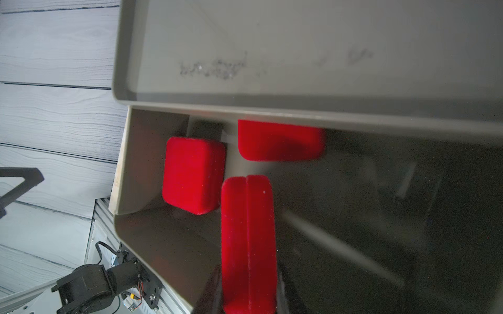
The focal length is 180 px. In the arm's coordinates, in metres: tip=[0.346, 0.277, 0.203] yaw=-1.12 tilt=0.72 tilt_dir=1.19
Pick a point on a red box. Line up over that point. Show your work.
Red box: pixel (247, 231)
Where the gripper would land: (274, 246)
Gap right in the image ≈ 0.011 m (measured in the arm's xy plane; from this camera angle, the point appears left of the landing spot)
Gap up in the image ≈ 0.025 m
Image right, in the arm's axes = (cos(yaw), sin(yaw)) = (cos(-1.12), sin(-1.12)) = (0.436, -0.900)
Image up, in the arm's axes = (-sin(yaw), cos(yaw)) = (0.900, 0.436)
Move = gap right × image right + gap up × image up = 0.011 × (0.436, -0.900) + 0.025 × (0.900, 0.436) = (0.027, 0.001) m
Target = tip + move = (0.346, 0.277) + (0.027, 0.001) = (0.373, 0.278) m
Length of the move = √(0.027² + 0.001²) = 0.027 m
Lined up to begin with (within 0.02 m)? 0.027 ≥ 0.02, so no
